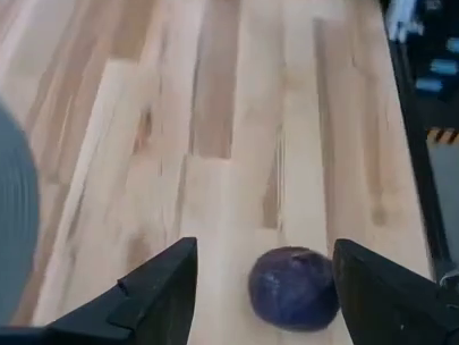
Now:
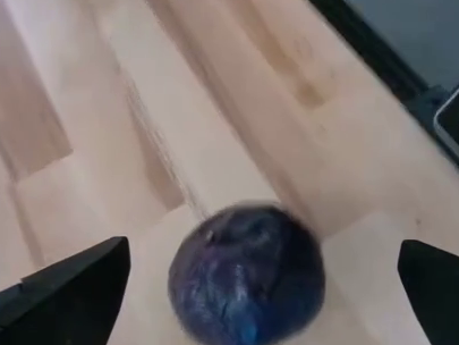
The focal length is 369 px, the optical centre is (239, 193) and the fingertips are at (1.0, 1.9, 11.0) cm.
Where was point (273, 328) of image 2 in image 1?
[297, 321]
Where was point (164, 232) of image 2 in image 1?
[256, 238]
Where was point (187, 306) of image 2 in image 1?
[258, 285]
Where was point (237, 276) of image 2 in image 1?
[294, 285]
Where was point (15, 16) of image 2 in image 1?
[239, 58]
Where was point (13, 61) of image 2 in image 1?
[223, 83]
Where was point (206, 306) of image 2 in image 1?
[271, 289]
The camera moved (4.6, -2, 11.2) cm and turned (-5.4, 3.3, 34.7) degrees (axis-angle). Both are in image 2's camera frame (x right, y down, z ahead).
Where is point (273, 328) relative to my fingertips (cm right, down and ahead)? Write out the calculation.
Match in image 1: (297, 321)
Lens distortion: small
Without the rotation = (297, 321) rotated by (5.4, -3.3, -34.7) degrees = (326, 237)
Shift in y = 237 - 328 = -91 px
Pixels from centre = 237 - 193 = 44 px
Depth = (focal length · move down - pixels from centre · move ahead) / shift = (369 · (-2) - 44 · 11.2) / (-91) = (-738 - 492.8) / (-91) = -1230.8 / (-91) = 13.5 cm
Right of the camera = (x - centre x) · depth / focal length = (273 - 239) · 13.5 / 369 = 1.2 cm
Down from the camera = (y - centre y) · depth / focal length = (328 - 193) · 13.5 / 369 = 4.9 cm
From the fingertips = (right, down, depth) - fingertips = (1.2, 4.9, 13.5) - (1.0, 1.9, 11.0) = (0.2, 3.0, 2.5) cm
Between the fingers? no
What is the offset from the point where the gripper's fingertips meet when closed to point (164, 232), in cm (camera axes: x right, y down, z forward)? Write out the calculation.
Match in image 1: (256, 238)
Lens distortion: small
Without the rotation = (256, 238) rotated by (5.4, -3.3, -34.7) degrees = (248, 194)
Shift in x = 248 - 164 = 84 px
Pixels from centre = 248 - 239 = 9 px
Depth = (focal length · move right - pixels from centre · move ahead) / shift = (369 · 4.6 - 9 · 11.2) / 84 = (1697.4 - 100.8) / 84 = 1596.6 / 84 = 19.0 cm
Right of the camera = (x - centre x) · depth / focal length = (164 - 239) · 19.0 / 369 = -3.9 cm
Down from the camera = (y - centre y) · depth / focal length = (232 - 193) · 19.0 / 369 = 2.0 cm
From the fingertips = (right, down, depth) - fingertips = (-3.9, 2.0, 19.0) - (1.0, 1.9, 11.0) = (-4.9, 0.1, 8.0) cm
Between the fingers? no
